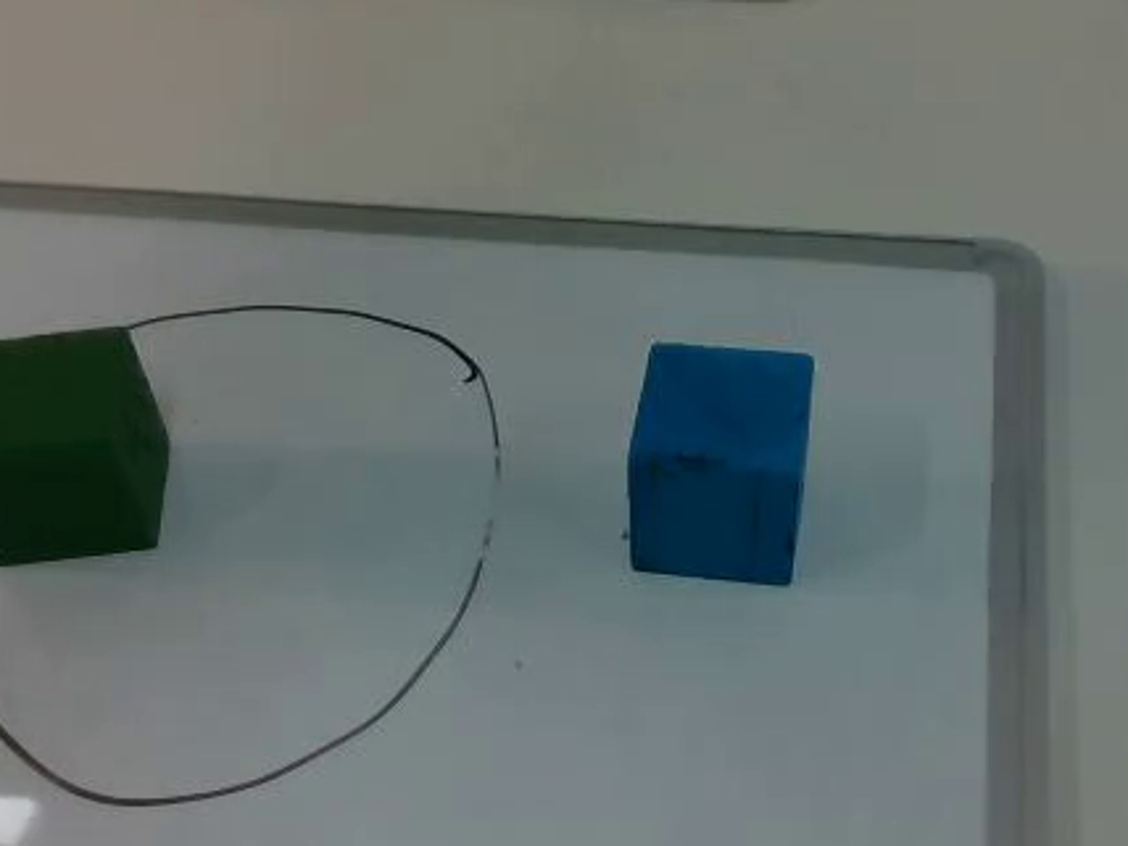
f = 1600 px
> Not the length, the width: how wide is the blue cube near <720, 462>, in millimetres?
roughly 49 millimetres
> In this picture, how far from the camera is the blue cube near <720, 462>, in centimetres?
roughly 44.1 centimetres
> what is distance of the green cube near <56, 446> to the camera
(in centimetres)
roughly 45.6 centimetres
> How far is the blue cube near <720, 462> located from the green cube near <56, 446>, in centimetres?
roughly 18.8 centimetres
